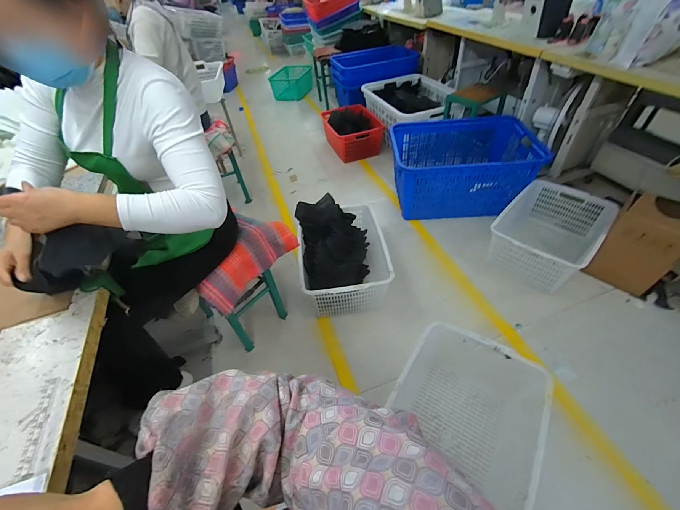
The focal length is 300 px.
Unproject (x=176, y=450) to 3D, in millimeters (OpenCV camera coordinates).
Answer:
(-124, 148, 226)

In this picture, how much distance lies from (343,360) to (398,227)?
0.855 meters

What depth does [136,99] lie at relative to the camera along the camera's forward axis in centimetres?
60.4

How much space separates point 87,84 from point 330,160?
178.0 cm

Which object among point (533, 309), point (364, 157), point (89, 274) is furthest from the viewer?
point (364, 157)

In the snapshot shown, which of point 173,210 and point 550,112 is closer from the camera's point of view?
point 173,210

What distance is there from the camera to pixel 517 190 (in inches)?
58.92

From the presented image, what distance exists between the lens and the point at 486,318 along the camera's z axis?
1.260 m

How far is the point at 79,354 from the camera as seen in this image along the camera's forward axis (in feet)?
1.871

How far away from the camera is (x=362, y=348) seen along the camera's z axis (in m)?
1.243

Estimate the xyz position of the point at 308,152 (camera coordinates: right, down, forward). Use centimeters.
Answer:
(-25.2, -83.0, 242.0)

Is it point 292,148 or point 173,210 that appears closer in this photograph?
point 173,210

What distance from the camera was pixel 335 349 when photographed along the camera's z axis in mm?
1291

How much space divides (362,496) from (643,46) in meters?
1.823

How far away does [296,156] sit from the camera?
2.391 meters

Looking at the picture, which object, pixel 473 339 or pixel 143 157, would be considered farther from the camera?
pixel 473 339

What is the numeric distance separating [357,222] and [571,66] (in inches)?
49.29

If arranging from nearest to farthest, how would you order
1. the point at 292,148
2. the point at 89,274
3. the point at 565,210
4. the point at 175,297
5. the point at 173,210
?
the point at 173,210, the point at 89,274, the point at 175,297, the point at 565,210, the point at 292,148

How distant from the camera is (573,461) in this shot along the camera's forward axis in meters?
0.939

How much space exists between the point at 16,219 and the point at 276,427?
584mm

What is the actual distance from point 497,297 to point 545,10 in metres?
1.430

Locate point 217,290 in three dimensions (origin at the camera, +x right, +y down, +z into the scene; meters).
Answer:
(-0.391, 0.114, 0.954)

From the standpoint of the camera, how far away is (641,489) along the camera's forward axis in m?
0.923
